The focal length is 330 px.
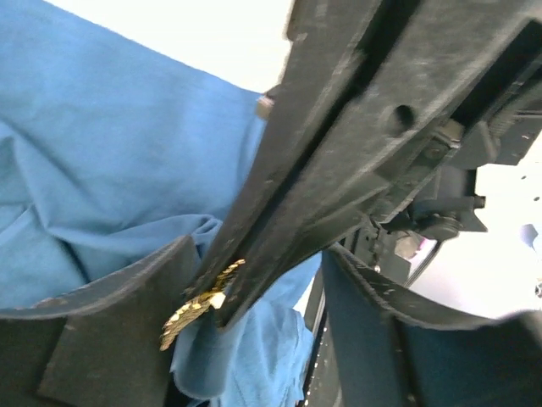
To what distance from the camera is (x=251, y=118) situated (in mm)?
371

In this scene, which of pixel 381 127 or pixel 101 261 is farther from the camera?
pixel 101 261

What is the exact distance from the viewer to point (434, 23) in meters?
0.07

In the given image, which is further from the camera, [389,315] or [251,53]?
[251,53]

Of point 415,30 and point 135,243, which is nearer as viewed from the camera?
point 415,30

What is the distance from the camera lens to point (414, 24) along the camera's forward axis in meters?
0.08

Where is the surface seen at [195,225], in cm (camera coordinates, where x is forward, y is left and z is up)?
(27.4, 6.2, -1.6)

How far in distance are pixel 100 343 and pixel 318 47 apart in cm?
8.8

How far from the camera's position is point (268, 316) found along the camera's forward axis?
0.36 metres

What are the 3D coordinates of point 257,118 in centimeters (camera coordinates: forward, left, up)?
(37.2, 1.3, 9.8)

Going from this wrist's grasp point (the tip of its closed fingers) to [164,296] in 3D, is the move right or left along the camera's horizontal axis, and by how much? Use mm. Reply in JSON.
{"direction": "left", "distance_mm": 30}

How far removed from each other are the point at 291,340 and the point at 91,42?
35.7cm

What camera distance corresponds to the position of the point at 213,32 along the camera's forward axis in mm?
367

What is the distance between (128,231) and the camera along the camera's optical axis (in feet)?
0.94

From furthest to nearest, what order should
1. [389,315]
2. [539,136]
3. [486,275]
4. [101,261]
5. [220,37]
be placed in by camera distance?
[486,275], [220,37], [101,261], [539,136], [389,315]

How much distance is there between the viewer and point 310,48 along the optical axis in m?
0.09

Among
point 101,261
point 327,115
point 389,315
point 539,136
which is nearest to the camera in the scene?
point 389,315

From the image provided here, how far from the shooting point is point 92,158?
0.29 metres

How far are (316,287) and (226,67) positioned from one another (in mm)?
277

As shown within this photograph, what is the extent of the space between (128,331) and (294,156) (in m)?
0.06

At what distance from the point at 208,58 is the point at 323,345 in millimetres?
355

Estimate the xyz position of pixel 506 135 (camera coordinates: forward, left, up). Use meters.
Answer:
(0.191, -0.138, 0.041)

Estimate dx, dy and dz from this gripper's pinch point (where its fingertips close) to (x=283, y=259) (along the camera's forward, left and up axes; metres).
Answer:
(-0.044, -0.010, 0.001)

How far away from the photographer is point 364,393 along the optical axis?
0.08 meters

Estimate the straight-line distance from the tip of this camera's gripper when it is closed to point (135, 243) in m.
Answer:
0.17

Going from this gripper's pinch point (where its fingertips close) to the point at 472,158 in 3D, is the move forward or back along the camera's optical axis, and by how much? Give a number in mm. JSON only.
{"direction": "forward", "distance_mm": 50}

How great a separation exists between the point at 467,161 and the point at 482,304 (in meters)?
0.47
